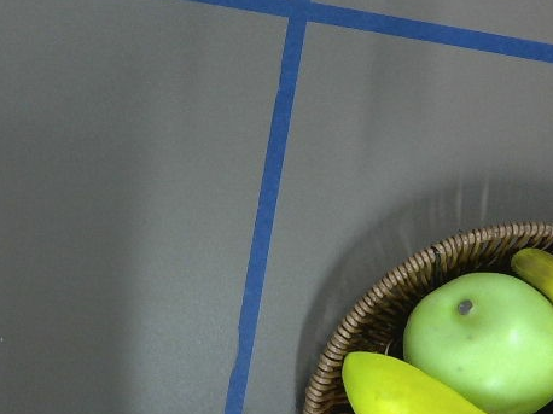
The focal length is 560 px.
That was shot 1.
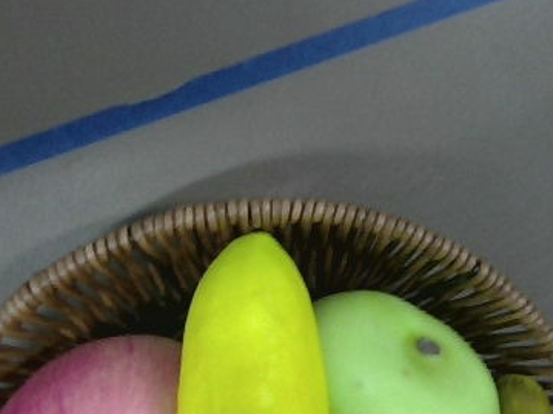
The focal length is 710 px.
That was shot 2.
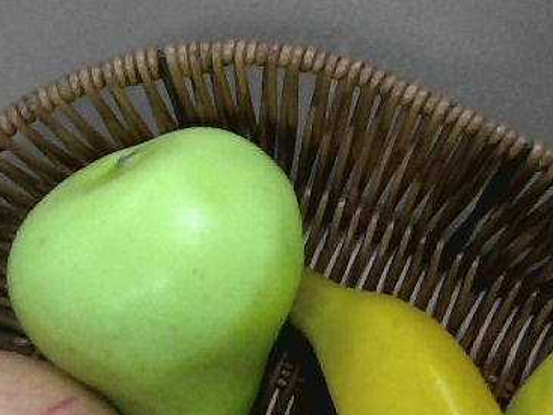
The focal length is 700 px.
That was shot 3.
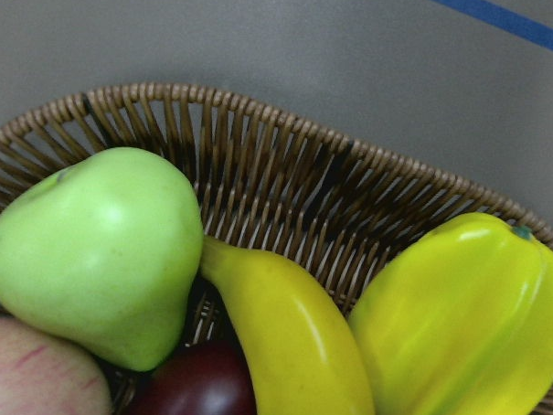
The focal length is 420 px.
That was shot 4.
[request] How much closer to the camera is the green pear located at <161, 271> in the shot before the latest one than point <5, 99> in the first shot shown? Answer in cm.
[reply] 12.6
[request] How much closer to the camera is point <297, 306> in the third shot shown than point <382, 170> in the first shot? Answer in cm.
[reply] 11.8
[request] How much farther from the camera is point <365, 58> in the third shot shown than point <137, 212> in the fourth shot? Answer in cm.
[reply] 9.4
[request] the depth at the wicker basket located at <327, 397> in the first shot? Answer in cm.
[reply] 29.2
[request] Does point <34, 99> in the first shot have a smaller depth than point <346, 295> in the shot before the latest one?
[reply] No
